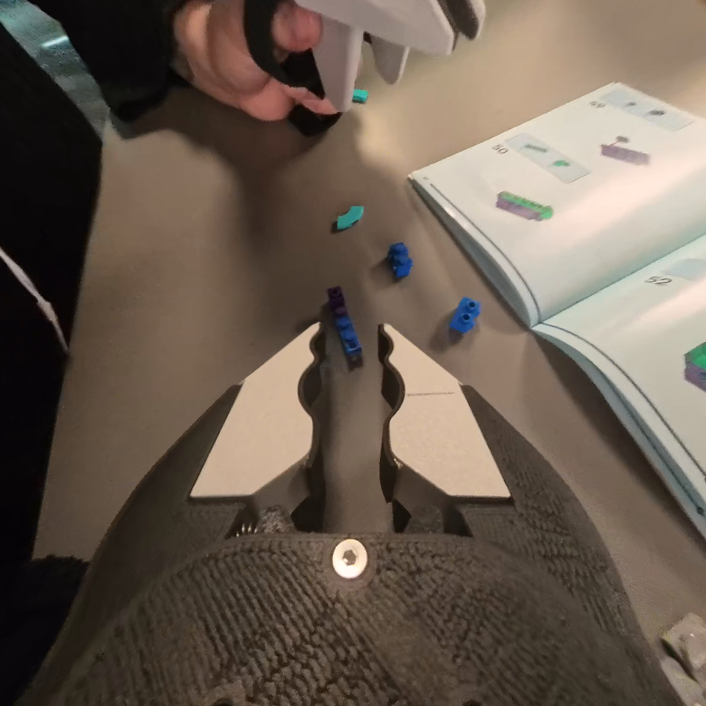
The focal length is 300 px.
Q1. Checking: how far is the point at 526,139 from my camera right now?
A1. About 198 mm

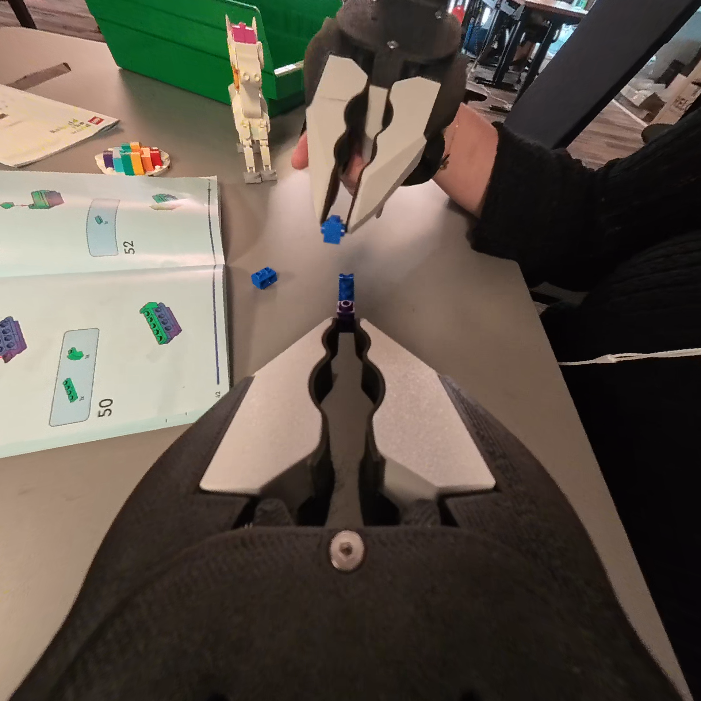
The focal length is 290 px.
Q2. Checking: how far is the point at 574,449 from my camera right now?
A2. About 181 mm

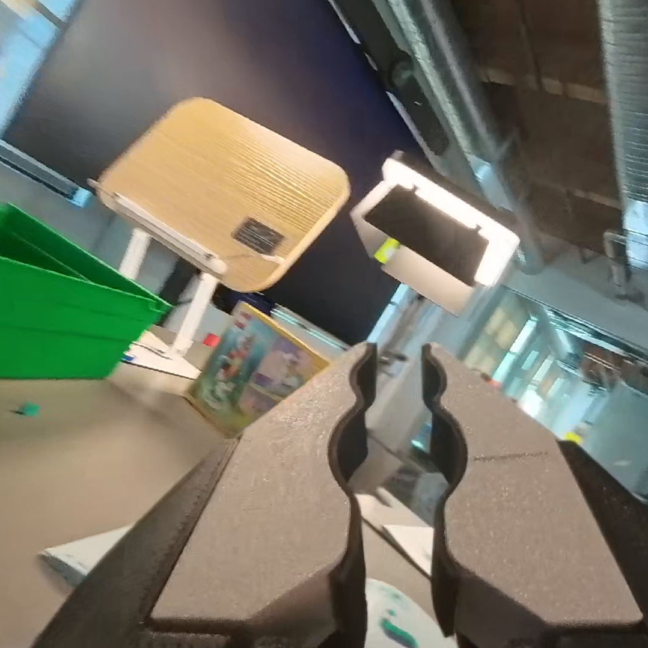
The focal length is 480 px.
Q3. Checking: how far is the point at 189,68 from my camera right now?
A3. About 1634 mm

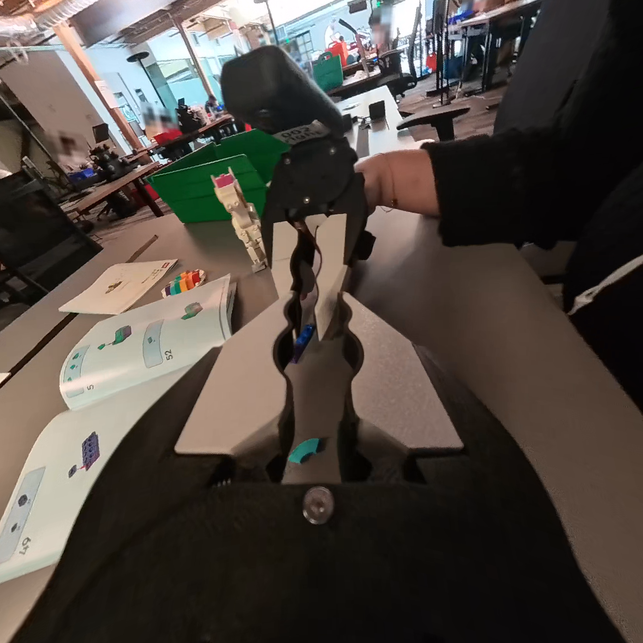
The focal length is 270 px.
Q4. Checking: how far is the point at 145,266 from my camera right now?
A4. About 466 mm

